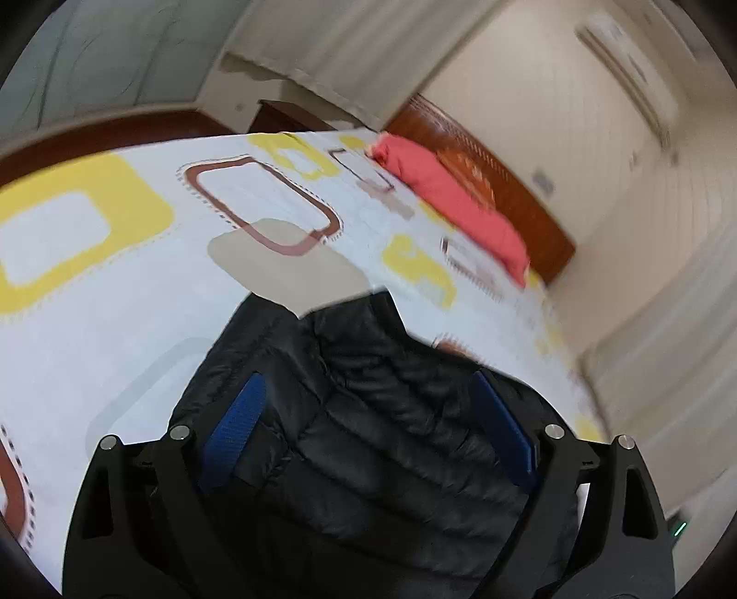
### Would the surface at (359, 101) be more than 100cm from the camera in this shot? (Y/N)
Y

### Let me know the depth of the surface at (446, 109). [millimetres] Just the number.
1356

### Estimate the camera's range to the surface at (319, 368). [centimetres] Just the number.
24.2

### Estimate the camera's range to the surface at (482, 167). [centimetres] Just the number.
144.2

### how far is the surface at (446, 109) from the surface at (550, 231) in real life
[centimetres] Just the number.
98.7

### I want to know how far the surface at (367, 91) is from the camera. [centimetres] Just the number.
132.3

